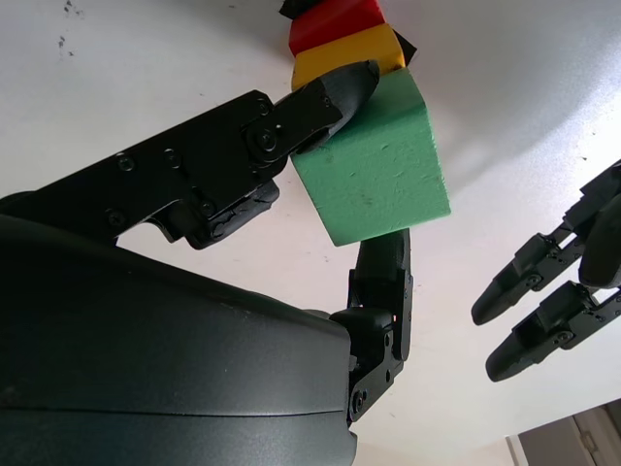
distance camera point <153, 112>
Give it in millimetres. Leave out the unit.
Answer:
276
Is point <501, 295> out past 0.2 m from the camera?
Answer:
yes
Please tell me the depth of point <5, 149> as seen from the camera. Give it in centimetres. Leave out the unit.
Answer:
29.6
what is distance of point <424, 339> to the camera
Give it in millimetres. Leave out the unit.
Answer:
469
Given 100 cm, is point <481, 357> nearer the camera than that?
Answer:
yes
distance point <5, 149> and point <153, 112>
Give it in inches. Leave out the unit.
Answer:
5.1
